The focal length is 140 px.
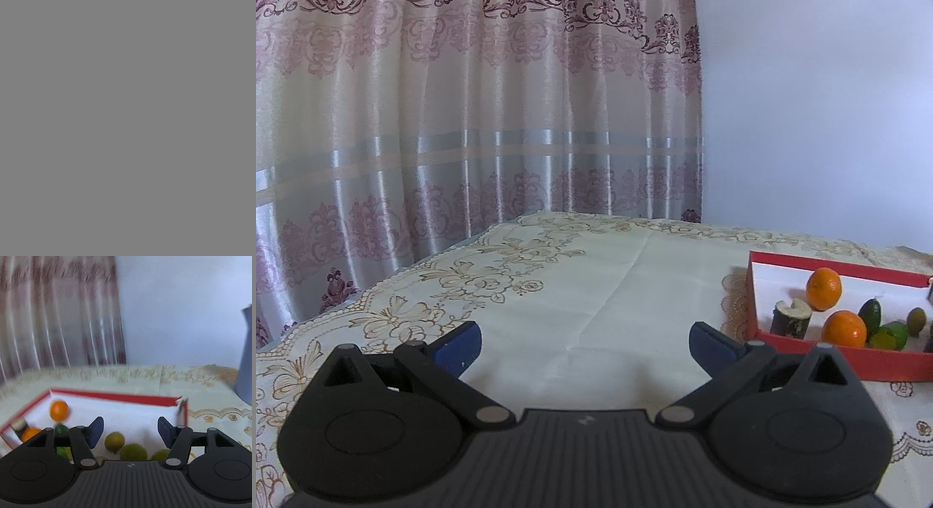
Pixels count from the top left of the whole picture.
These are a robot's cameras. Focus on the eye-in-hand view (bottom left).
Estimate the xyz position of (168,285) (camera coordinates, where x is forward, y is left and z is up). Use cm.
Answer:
(77.5, -27.7, 64.0)

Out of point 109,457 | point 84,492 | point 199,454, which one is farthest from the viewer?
point 109,457

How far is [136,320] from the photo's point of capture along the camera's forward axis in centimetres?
106.6

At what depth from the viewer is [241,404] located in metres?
0.230

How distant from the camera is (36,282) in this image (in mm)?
605

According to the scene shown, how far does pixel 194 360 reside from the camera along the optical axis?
2.918 ft

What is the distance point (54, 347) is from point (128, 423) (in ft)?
2.791

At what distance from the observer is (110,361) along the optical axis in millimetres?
1227

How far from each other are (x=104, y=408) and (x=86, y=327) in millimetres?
872

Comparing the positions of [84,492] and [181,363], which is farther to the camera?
[181,363]

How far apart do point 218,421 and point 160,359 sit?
0.894 m

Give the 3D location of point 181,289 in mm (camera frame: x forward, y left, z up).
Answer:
(731, -351, 596)

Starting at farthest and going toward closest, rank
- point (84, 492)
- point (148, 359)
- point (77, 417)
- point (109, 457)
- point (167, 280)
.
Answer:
point (148, 359) → point (167, 280) → point (77, 417) → point (109, 457) → point (84, 492)

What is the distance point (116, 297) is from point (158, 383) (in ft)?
3.318

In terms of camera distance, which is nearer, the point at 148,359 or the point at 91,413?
the point at 91,413

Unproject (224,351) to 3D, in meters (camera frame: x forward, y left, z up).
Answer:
(0.729, -0.603, 0.193)

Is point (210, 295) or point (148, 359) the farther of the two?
point (148, 359)

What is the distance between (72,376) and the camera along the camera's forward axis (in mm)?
460

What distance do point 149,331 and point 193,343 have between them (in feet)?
1.145

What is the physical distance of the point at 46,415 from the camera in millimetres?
273

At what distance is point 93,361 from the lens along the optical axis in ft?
3.624

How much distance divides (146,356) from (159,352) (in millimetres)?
131

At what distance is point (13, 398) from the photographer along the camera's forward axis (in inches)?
14.32
